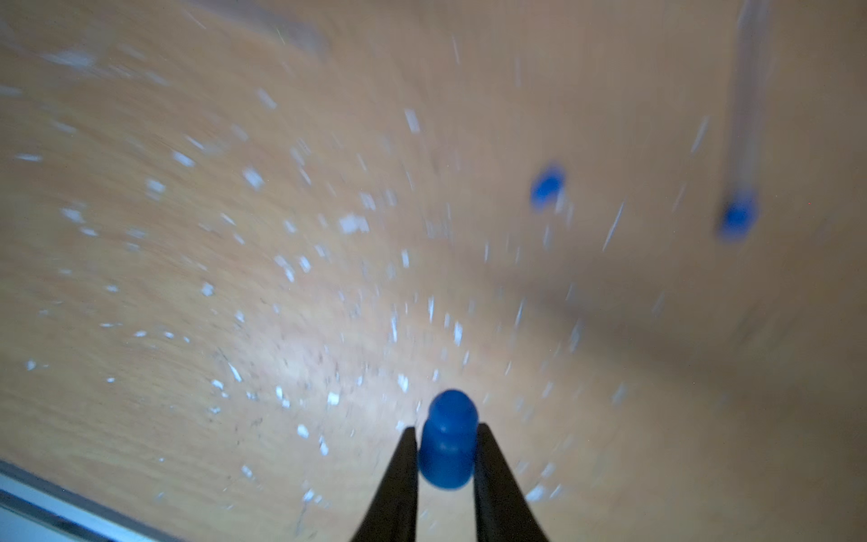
<question>teleop here, will the small blue stopper at (742,207) fit between the pads at 2 in open? Return a boolean.</question>
<answer>True</answer>
<question>Along the viewing direction, how far away is the small blue stopper at (742,207) (inches)? Roughly is fine. Tell me briefly.</question>
<answer>8 in from the camera.</answer>
